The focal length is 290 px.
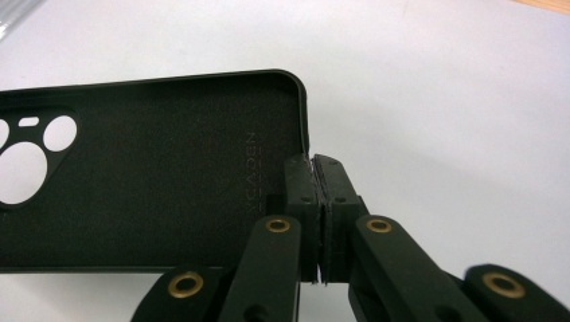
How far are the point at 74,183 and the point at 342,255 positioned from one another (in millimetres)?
100

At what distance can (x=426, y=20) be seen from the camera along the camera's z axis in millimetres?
235

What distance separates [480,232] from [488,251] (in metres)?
0.01

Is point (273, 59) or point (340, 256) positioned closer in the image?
point (340, 256)

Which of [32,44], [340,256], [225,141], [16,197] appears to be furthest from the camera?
[32,44]

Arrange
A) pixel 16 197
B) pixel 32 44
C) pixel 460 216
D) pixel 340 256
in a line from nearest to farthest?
1. pixel 340 256
2. pixel 460 216
3. pixel 16 197
4. pixel 32 44

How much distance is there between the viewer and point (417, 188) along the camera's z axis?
184 mm

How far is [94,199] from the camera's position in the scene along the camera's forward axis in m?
0.10

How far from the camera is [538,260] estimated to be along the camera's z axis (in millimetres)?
164

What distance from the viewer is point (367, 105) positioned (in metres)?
0.21

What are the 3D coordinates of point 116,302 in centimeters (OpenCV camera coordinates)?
(-9.7, 8.2, 16.8)

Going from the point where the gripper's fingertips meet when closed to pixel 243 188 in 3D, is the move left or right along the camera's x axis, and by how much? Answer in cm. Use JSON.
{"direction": "left", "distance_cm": 2.2}

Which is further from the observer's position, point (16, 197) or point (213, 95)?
point (16, 197)

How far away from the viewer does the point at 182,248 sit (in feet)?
0.31

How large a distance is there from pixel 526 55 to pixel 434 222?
0.499 ft

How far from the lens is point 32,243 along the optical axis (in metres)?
0.10

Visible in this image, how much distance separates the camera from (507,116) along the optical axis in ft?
0.65

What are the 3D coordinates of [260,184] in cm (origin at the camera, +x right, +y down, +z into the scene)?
(-0.8, 0.8, 9.6)

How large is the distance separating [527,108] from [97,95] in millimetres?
256

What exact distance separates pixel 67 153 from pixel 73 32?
0.664ft

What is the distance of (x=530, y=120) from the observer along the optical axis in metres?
0.20

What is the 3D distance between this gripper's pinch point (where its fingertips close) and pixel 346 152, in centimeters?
9.0

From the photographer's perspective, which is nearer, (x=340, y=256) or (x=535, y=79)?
(x=340, y=256)

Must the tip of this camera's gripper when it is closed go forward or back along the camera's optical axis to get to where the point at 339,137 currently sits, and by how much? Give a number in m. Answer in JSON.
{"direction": "forward", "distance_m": 0.088}

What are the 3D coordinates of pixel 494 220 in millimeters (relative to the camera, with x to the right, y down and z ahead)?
(126, 36, 174)

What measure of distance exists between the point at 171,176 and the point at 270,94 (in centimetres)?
4.4

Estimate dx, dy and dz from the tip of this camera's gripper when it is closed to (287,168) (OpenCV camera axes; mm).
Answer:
(-8, -4, -24)
